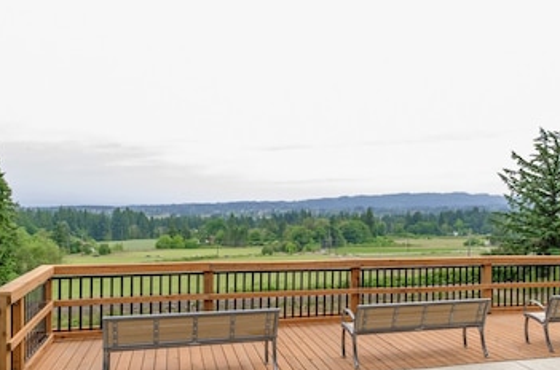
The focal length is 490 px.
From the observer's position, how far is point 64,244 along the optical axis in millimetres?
43588

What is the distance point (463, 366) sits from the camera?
5020 millimetres

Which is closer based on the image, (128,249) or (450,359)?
(450,359)

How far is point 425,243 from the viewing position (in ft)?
113

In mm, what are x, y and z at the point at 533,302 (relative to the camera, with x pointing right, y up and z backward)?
(4207, -1948, -7616)

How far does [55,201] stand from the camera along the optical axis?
172 feet

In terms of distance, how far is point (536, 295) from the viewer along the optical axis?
827 centimetres

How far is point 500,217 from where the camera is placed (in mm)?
24025

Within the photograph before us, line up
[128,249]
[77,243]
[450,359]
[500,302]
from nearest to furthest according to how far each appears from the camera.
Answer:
1. [450,359]
2. [500,302]
3. [128,249]
4. [77,243]

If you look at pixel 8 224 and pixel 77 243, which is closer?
pixel 8 224

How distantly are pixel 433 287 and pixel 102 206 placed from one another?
43641mm

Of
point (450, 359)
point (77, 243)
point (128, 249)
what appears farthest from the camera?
point (77, 243)

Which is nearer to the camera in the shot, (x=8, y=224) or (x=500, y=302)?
(x=500, y=302)

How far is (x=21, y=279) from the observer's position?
16.2ft

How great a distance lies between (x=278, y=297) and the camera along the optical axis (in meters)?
7.02

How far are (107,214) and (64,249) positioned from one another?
4.39 metres

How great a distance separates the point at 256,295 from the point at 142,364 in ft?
6.20

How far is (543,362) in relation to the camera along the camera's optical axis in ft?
16.7

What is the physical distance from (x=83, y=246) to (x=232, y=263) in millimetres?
35647

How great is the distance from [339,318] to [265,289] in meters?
1.29

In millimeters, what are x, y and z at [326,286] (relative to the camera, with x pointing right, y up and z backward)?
(724, -1554, -7311)

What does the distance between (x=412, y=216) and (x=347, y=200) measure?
670 centimetres

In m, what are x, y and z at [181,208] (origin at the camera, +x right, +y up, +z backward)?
(-8.41, -2.13, -43.33)
